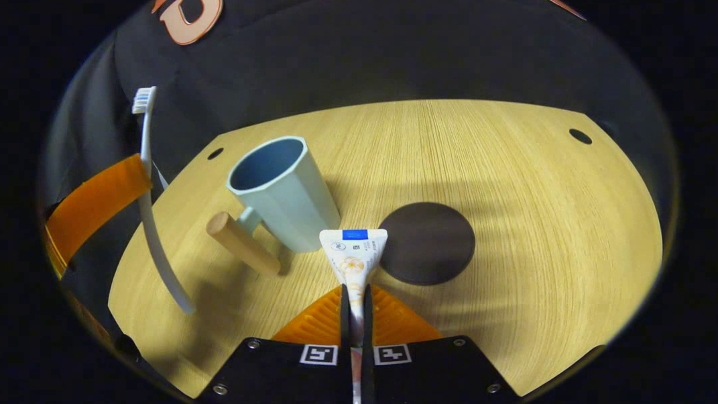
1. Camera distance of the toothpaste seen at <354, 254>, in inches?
5.8in from the camera.
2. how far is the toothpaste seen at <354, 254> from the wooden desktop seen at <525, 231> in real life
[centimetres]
Straight line: 16.9cm.
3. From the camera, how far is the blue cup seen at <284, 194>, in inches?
About 5.9in from the camera.
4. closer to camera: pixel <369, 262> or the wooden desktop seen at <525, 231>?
Should be pixel <369, 262>.
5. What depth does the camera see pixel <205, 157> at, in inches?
About 18.1in from the camera.
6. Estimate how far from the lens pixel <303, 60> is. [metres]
It's 0.310m away.
